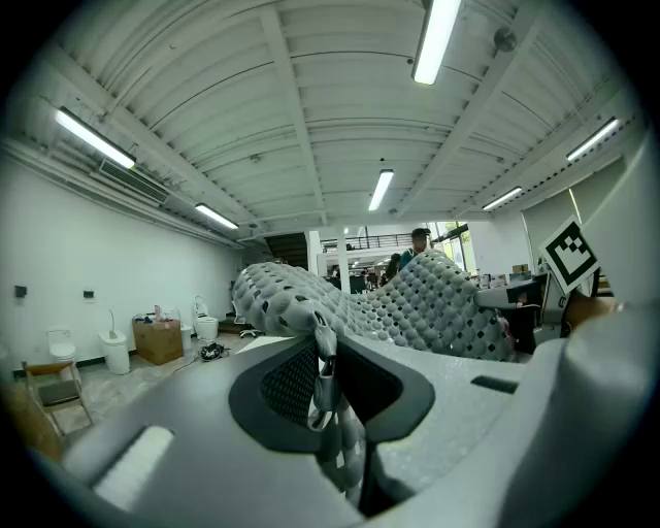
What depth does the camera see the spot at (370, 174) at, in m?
2.39 m.
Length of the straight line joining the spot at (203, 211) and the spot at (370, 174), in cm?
293 cm.
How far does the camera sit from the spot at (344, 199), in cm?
319 cm.
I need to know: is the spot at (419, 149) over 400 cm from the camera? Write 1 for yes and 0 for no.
0
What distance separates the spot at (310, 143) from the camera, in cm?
168 cm.
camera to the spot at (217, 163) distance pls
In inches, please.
66 in.
